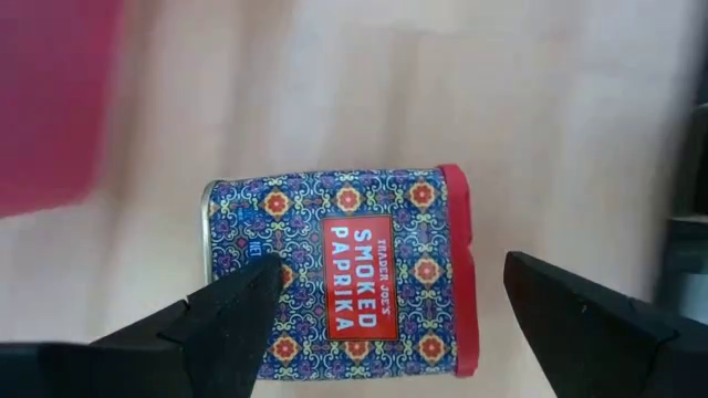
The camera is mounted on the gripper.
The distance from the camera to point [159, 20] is 5.9 inches.
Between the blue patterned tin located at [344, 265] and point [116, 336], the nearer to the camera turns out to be point [116, 336].
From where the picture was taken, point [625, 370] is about 2.5 inches away.
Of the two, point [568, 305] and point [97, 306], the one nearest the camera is point [568, 305].
